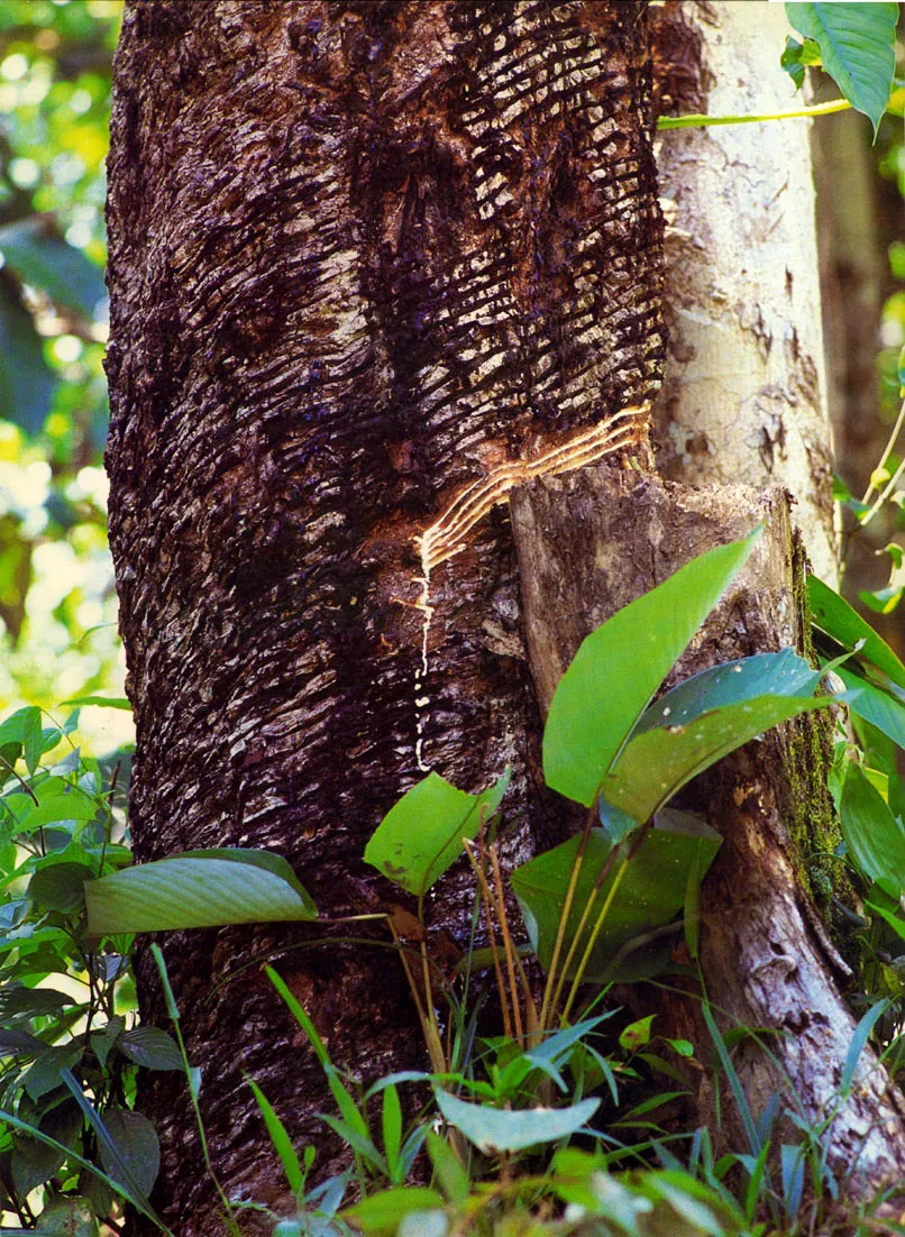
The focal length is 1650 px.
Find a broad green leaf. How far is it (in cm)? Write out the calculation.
Position in the image: (628, 669)
Edges: (549, 784), (759, 529)
Apparent size = √((759 - 549)² + (784 - 529)²) = 330 px
Actual size ≈ 26.4 cm
Distance from the camera = focal length × actual size / apparent size = 1650 × 26.4 / 330 = 132.0 cm
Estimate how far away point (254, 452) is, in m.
1.64
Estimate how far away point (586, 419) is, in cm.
165.8
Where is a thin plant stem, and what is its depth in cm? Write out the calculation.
Position in the image: (563, 923)
Edges: (542, 1029), (594, 799)
Apparent size = √((594 - 542)² + (1029 - 799)²) = 236 px
Actual size ≈ 19.4 cm
Distance from the camera = focal length × actual size / apparent size = 1650 × 19.4 / 236 = 135.6 cm
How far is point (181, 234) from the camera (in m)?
1.73
